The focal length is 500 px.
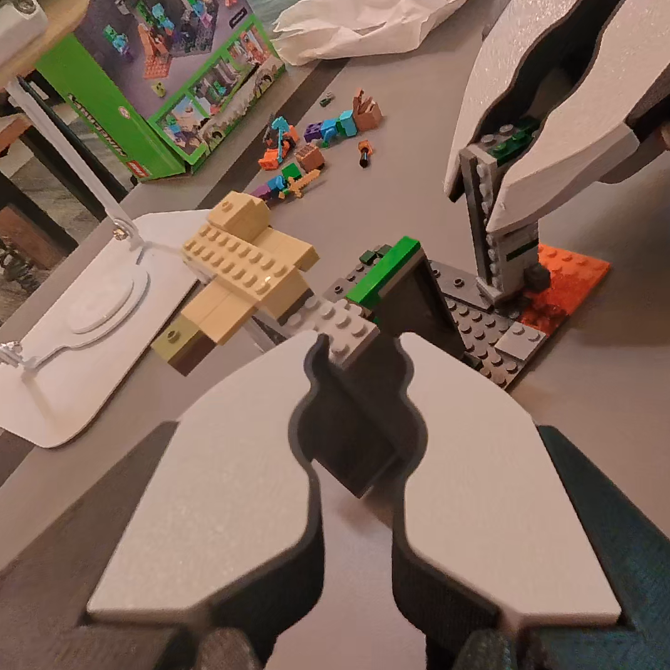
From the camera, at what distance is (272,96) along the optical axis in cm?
56.6

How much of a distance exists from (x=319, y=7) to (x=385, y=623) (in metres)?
0.587

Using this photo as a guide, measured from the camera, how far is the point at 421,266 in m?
0.185

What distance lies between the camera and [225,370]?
30.5 cm

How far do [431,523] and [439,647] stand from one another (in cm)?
11.9

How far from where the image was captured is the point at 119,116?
499mm

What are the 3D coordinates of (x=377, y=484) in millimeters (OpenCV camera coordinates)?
(19, 64, 209)

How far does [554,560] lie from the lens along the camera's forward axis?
0.066 meters

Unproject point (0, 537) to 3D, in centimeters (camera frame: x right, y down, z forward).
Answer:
(-19.6, 12.1, 30.1)

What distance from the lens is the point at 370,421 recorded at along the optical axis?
0.174 metres

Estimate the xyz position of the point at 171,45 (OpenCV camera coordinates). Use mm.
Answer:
(-150, -266, 504)

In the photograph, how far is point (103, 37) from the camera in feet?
1.511

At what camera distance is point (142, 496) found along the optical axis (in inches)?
3.07

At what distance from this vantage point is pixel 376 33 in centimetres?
46.9
